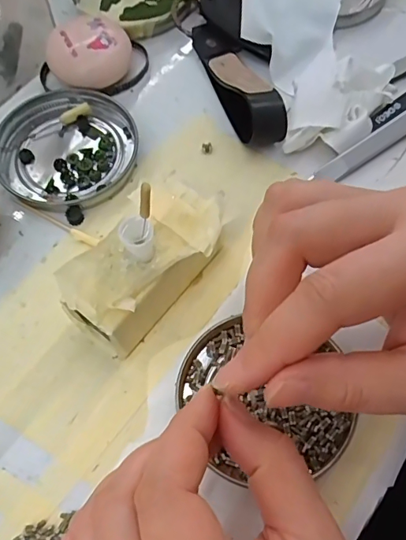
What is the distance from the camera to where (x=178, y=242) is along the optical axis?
215 mm

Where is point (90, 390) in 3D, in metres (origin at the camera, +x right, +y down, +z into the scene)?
(-0.053, 0.057, 0.218)

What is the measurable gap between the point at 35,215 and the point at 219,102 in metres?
0.125

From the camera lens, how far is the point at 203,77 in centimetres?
30.5

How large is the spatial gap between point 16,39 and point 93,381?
20.8 centimetres

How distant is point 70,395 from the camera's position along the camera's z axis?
0.714 feet

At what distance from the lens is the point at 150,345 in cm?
22.6

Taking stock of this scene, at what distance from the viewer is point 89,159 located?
27.8 centimetres

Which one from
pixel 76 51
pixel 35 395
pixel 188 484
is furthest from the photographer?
pixel 76 51

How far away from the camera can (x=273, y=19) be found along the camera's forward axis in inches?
11.72

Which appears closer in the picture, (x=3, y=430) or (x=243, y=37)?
(x=3, y=430)

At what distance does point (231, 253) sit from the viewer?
247 millimetres

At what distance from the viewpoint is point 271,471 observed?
14.1 centimetres

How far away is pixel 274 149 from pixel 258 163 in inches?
0.49

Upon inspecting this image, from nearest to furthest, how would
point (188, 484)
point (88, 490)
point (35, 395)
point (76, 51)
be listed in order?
point (188, 484) < point (88, 490) < point (35, 395) < point (76, 51)

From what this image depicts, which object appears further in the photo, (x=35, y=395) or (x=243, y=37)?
(x=243, y=37)

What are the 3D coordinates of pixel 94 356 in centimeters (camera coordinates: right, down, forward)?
(-5.2, 4.2, 22.5)

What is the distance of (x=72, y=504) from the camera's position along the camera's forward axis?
19.4 centimetres

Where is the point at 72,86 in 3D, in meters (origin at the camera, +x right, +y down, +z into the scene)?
(-0.075, -0.105, 0.296)

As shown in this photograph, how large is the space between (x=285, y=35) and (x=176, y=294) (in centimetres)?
17.4

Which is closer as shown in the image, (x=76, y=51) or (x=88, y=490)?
(x=88, y=490)

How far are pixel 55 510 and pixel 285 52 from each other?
27.5 cm

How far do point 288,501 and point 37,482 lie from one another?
11.9 centimetres
